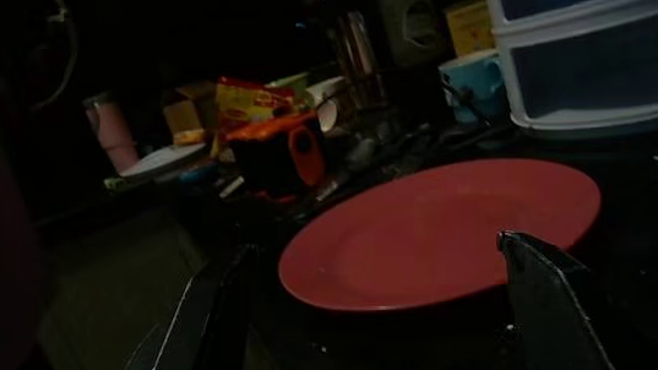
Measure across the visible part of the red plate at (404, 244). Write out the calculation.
Physical size ≈ 21.5 cm
Edge pixels: (282, 279), (598, 189)
Size in the image = √((598 − 282)² + (279 − 189)²) = 329 px
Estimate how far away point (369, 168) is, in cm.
59.3
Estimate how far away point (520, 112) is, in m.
0.533
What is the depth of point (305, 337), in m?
0.294
